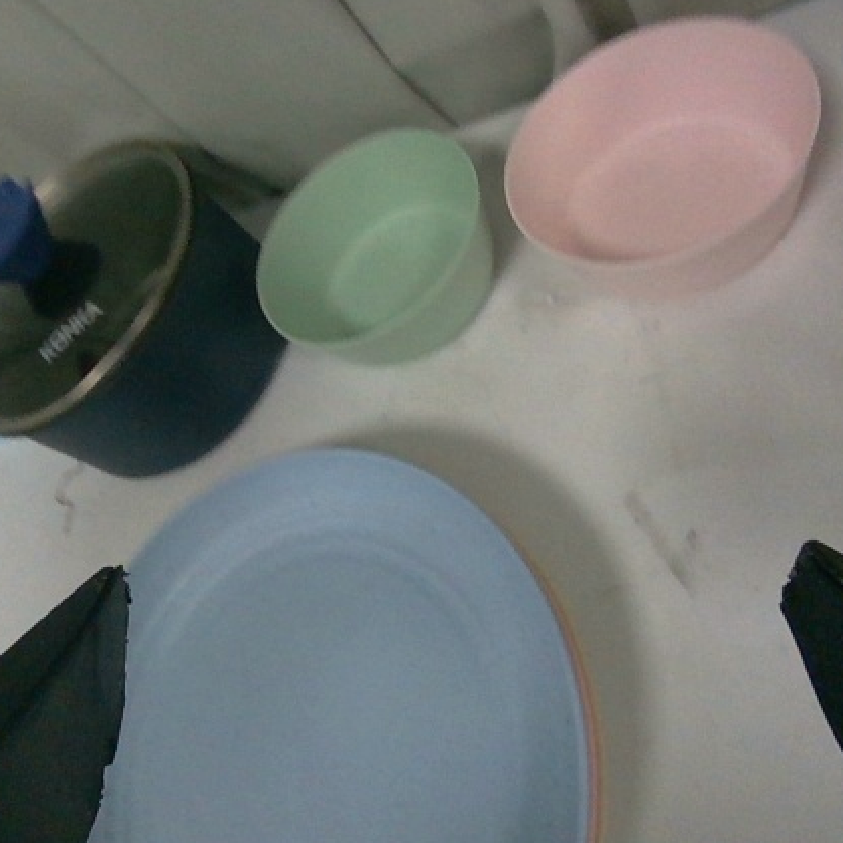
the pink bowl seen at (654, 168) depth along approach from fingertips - 28.0 cm
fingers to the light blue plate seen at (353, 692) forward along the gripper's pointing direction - 14.1 cm
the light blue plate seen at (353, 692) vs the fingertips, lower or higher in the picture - lower
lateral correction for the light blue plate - left
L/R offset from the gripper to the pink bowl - right by 12.2 cm
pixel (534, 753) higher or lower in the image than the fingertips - lower
